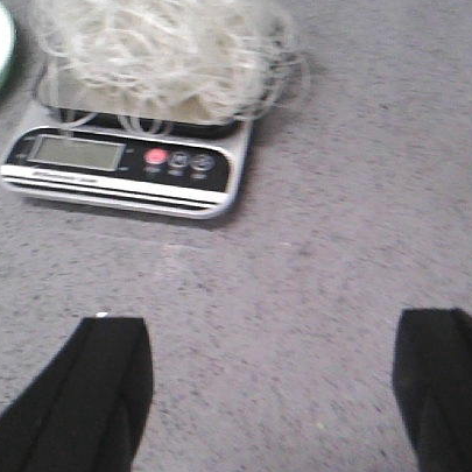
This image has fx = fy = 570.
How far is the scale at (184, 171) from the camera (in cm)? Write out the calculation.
True span: about 14.7 cm
Edges: (13, 137), (240, 175)
Span in the image = sqrt((240 - 13)^2 + (175 - 137)^2) = 230 px
Depth = focal length * true span / span in the image = 570 * 14.7 / 230 = 36.4 cm
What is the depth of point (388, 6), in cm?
47.5
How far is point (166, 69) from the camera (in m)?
0.336
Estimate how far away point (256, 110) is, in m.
0.386
